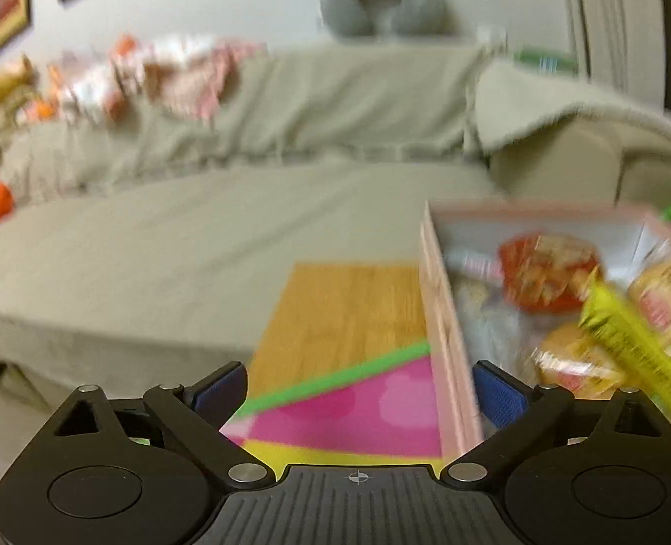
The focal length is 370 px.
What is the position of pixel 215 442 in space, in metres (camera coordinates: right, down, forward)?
(-0.026, 0.036, 0.071)

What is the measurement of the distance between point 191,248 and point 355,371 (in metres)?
0.38

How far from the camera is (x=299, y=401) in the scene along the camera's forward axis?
193 mm

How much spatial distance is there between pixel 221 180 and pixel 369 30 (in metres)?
0.59

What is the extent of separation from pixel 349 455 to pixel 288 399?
0.05 meters

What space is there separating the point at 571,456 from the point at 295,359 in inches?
7.29

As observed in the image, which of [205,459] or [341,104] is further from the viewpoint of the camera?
[341,104]

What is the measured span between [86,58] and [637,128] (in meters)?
1.77

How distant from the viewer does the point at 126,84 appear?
0.80 meters

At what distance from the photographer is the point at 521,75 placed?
48.1 cm

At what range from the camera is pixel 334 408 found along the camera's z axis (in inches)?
7.37

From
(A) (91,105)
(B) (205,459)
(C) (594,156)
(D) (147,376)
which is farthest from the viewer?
(A) (91,105)

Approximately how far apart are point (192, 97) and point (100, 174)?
1.115 feet

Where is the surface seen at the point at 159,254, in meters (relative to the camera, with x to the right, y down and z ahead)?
(-0.264, -0.028, 0.507)

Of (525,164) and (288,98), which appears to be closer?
(525,164)

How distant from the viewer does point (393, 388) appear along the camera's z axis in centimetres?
19.4

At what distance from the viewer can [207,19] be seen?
1.00 metres

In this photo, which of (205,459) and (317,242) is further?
(317,242)

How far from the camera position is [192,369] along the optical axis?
40.3 cm

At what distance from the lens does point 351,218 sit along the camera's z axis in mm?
528

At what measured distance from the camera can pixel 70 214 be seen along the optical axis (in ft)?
2.31

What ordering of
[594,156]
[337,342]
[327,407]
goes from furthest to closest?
[594,156] > [337,342] > [327,407]

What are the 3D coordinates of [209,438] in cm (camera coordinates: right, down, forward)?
(-2.8, 3.6, 7.2)
